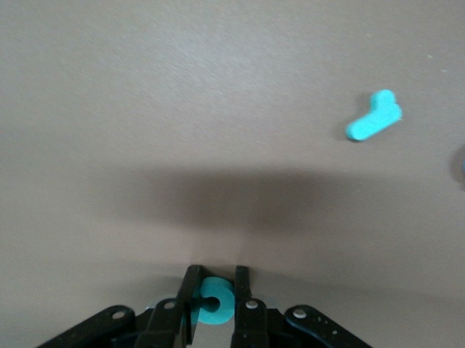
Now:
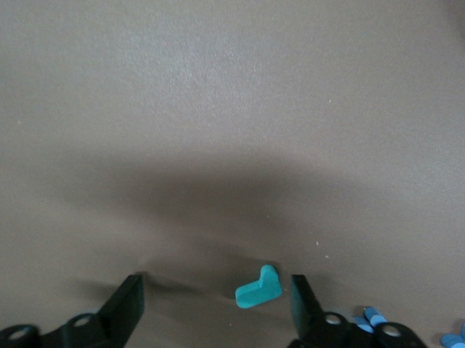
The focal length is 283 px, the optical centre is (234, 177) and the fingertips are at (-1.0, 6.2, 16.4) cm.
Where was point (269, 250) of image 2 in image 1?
[374, 79]
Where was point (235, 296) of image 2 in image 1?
[347, 131]
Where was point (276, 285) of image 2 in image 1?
[394, 106]
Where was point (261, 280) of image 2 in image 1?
[374, 108]
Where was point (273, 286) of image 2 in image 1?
[391, 109]
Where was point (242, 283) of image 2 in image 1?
[352, 119]
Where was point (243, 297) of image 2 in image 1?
[357, 128]
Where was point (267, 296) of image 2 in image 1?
[386, 120]
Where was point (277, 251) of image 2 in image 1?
[385, 77]
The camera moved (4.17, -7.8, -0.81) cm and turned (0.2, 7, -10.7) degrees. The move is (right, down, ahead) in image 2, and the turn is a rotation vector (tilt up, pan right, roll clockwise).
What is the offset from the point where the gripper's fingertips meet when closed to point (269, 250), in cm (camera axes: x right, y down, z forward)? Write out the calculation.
In image 1: (374, 79)
Lens distortion: small
Without the rotation = (374, 79) rotated by (-0.2, -7, 10.7) degrees = (348, 108)
Disparity in y = 108 - 250 = -142 px
Pixels from centre = 108 - 177 = -69 px
Depth = (focal length × move down - pixels from centre × move ahead) / disparity = (283 × (-7.8) - (-69) × (-0.81)) / (-142) = (-2207.4 - 55.89) / (-142) = -2263.29 / (-142) = 15.9 cm
Right of the camera = (x - centre x) × depth / focal length = (269 - 234) × 15.9 / 283 = 2.0 cm
Down from the camera = (y - centre y) × depth / focal length = (250 - 177) × 15.9 / 283 = 4.1 cm
From the fingertips = (right, down, depth) - fingertips = (2.0, 4.1, 15.9) - (-1.0, 6.2, 16.4) = (3.0, -2.1, -0.5) cm
Between the fingers? no
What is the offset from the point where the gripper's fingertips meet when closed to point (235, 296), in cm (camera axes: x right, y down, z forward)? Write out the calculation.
In image 1: (347, 131)
Lens distortion: small
Without the rotation = (347, 131) rotated by (-0.2, -7, 10.7) degrees = (315, 152)
Disparity in y = 152 - 296 = -144 px
Pixels from centre = 152 - 177 = -25 px
Depth = (focal length × move down - pixels from centre × move ahead) / disparity = (283 × (-7.8) - (-25) × (-0.81)) / (-144) = (-2207.4 - 20.25) / (-144) = -2227.65 / (-144) = 15.5 cm
Right of the camera = (x - centre x) × depth / focal length = (235 - 234) × 15.5 / 283 = 0.1 cm
Down from the camera = (y - centre y) × depth / focal length = (296 - 177) × 15.5 / 283 = 6.5 cm
From the fingertips = (right, down, depth) - fingertips = (0.1, 6.5, 15.5) - (-1.0, 6.2, 16.4) = (1.1, 0.3, -0.9) cm
Between the fingers? yes
